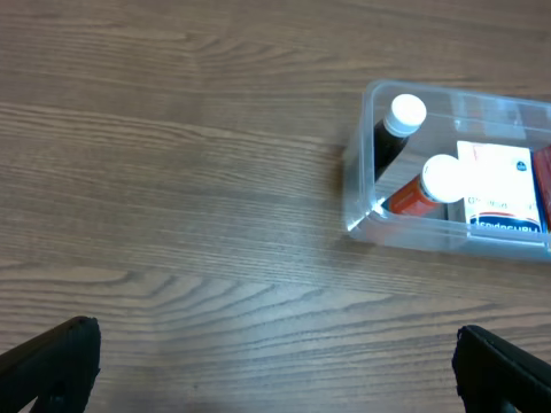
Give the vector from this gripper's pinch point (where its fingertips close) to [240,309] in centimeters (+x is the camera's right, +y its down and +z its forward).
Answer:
(-3.2, 6.1, 24.9)

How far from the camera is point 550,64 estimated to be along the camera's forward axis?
49.9cm

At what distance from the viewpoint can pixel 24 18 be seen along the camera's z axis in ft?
1.373

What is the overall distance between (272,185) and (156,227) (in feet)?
0.403

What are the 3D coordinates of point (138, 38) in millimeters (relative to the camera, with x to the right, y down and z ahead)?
(-158, -194, 428)

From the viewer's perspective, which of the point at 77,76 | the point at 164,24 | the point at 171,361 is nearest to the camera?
the point at 171,361

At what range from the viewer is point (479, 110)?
0.349 meters

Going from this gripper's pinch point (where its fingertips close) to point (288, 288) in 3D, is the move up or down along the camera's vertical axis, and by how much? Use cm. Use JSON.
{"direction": "down", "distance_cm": 4.4}

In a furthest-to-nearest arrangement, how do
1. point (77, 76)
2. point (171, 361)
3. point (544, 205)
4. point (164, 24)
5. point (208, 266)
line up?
point (164, 24) > point (77, 76) > point (544, 205) > point (208, 266) > point (171, 361)

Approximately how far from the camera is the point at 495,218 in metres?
0.362

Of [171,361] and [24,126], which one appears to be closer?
[171,361]

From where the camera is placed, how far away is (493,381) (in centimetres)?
7.9

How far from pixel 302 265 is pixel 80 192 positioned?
227mm

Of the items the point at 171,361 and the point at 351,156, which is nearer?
the point at 171,361

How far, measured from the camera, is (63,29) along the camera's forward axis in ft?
1.379

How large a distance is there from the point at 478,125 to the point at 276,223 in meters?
0.225

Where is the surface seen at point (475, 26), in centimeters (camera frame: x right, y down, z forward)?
(27.4, -24.6, 50.5)

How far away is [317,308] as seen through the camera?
1.159 ft

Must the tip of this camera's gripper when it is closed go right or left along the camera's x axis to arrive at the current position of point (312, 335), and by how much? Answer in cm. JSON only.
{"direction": "right", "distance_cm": 3.5}

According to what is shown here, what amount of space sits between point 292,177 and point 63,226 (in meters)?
0.227

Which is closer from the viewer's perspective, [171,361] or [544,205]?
[171,361]

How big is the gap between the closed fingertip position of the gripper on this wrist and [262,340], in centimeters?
25.8

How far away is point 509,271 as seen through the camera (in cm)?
39.1

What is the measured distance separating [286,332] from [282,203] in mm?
125

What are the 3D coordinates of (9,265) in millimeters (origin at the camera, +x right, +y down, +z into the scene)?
(-238, 53, 330)

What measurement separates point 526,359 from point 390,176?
1.153 ft

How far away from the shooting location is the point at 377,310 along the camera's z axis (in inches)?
14.16
